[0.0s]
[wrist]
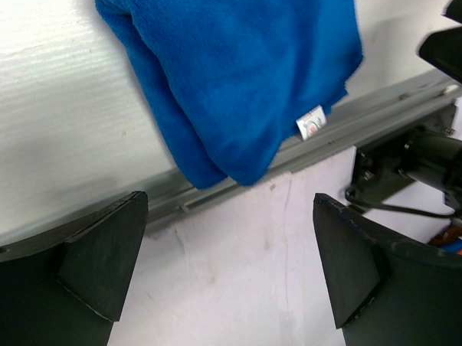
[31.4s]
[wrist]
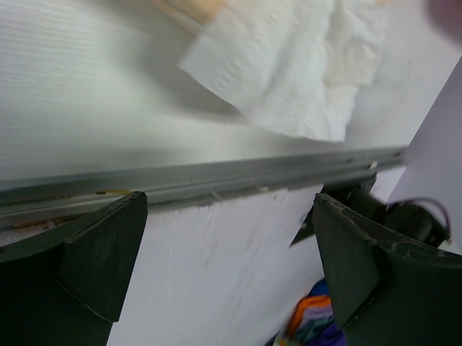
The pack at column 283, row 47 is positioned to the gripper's right.
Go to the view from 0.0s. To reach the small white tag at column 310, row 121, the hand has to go right.
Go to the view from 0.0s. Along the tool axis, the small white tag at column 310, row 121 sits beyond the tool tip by 3.5 inches.
